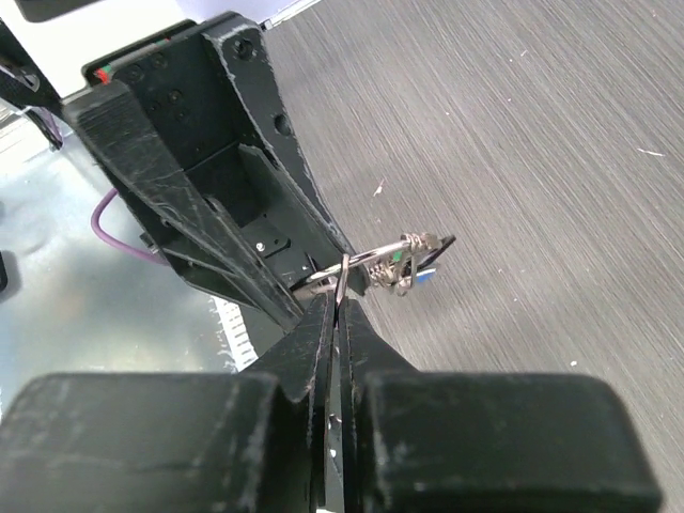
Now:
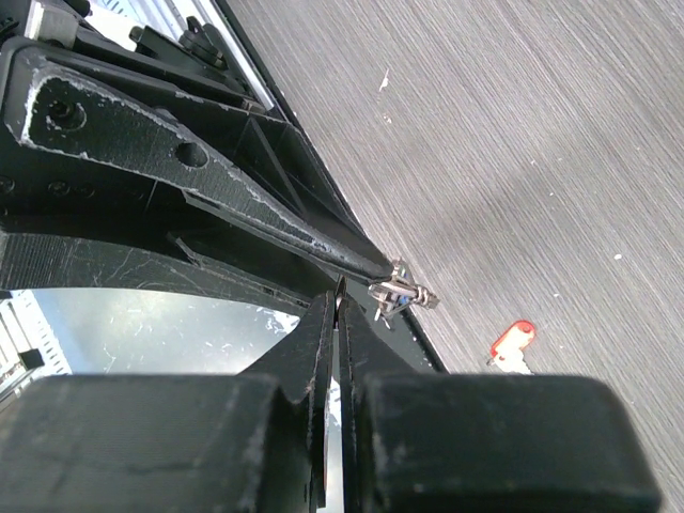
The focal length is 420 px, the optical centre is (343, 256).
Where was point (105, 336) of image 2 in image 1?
hidden
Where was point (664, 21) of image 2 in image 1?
[601, 176]
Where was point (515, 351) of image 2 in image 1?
hidden
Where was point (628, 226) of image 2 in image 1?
[582, 335]
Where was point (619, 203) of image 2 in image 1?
[573, 314]
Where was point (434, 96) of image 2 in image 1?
[419, 206]
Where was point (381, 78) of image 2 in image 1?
[376, 186]
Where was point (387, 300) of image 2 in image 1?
moved
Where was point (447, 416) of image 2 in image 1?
on the gripper
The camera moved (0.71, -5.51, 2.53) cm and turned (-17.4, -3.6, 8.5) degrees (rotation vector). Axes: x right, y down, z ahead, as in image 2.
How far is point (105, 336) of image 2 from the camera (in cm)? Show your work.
Same point in image 1: hidden, so can't triangulate
Estimated depth ≈ 56.6 cm
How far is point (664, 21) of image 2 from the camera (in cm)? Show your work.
Same point in image 1: (601, 176)
Lens distortion: small
Corrected for the turn = (601, 176) rotated by (17.4, 3.6, -8.5) degrees = (649, -25)
Disparity in y = -25 - 21 = -46 px
Pixels from centre = -25 - 256 = -281 px
Depth = (focal length · move down - pixels from centre · move ahead) / disparity = (420 · (-5.51) - (-281) · 2.53) / (-46) = (-2314.2 - (-710.93)) / (-46) = -1603.27 / (-46) = 34.9 cm
